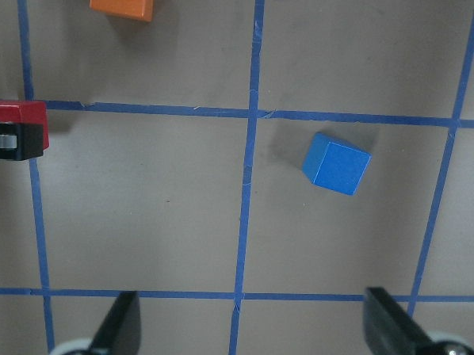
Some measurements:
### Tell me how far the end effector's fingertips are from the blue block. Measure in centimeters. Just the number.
25.3

